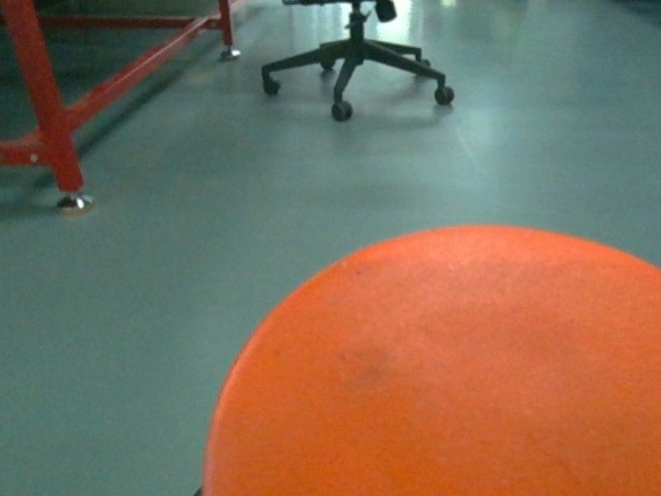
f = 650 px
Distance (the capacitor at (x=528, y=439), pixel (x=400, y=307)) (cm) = 2.4
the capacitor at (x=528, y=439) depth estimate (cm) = 6.6
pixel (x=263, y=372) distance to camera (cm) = 7.9
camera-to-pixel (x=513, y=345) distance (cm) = 7.5
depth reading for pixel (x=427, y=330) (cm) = 7.9
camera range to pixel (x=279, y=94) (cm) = 221.3
